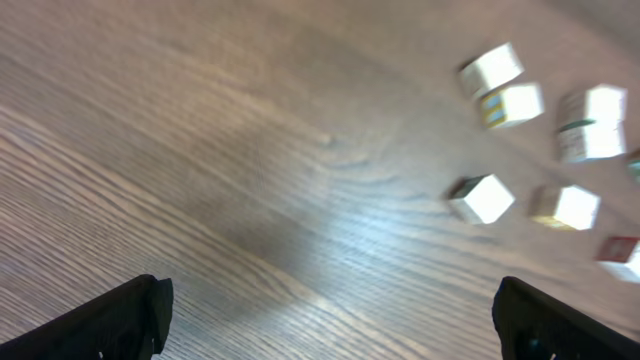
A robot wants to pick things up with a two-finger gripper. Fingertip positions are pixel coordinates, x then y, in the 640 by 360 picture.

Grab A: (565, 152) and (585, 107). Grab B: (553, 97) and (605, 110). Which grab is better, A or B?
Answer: B

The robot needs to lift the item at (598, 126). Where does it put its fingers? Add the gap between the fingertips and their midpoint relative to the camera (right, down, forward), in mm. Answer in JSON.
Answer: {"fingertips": [[557, 97], [599, 162]], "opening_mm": 77, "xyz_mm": [257, -51, 321]}

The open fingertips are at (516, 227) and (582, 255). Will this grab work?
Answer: No

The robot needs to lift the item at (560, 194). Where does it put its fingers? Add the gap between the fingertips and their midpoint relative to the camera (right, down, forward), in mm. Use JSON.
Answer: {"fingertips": [[523, 184], [581, 233]], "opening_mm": 75, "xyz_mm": [221, 27, 307]}

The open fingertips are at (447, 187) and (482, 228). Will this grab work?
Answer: Yes

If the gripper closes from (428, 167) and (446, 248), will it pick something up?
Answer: No

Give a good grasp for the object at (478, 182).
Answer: [[468, 238], [476, 164]]

